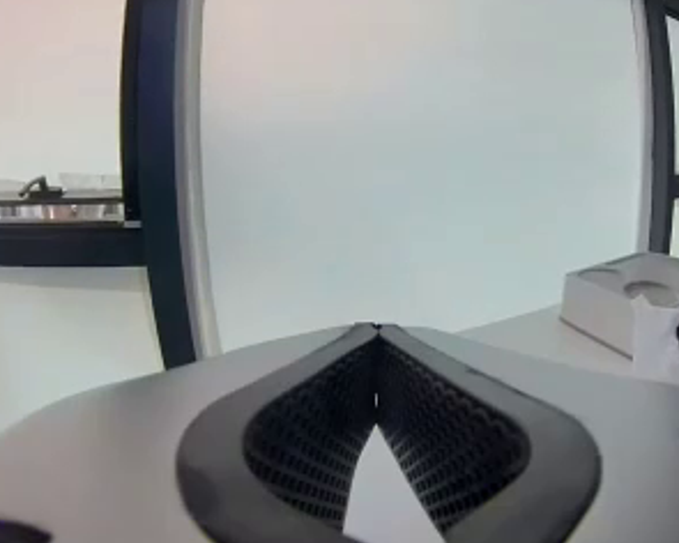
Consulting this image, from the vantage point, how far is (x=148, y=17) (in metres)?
0.517

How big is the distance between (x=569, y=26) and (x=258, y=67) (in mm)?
966

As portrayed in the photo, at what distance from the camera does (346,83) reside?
711mm

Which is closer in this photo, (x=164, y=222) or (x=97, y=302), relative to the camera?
(x=164, y=222)

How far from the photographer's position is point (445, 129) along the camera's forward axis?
79.7cm

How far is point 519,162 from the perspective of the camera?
2.873ft

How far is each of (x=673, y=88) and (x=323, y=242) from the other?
1.409 m

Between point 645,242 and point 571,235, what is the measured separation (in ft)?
1.552

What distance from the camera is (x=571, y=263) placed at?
105.4 cm

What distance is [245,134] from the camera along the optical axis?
0.712 m

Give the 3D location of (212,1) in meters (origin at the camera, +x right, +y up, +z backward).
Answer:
(-0.299, 0.566, -0.590)

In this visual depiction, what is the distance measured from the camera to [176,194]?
2.131 feet

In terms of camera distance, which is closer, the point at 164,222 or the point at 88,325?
the point at 164,222

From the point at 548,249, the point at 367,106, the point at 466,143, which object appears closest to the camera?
the point at 367,106

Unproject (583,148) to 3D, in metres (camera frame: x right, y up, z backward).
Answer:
(0.790, 0.352, -0.917)

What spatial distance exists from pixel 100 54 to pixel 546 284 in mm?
1381

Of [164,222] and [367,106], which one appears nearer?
[164,222]

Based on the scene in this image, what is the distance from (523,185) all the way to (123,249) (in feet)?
3.351

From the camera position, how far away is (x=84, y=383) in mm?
839

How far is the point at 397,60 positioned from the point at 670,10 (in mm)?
1309

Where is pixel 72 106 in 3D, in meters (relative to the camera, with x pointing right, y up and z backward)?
(-0.618, 0.323, -0.633)

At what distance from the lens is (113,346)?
2.678 ft

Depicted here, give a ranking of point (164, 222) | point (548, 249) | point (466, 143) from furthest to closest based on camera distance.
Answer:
point (548, 249)
point (466, 143)
point (164, 222)
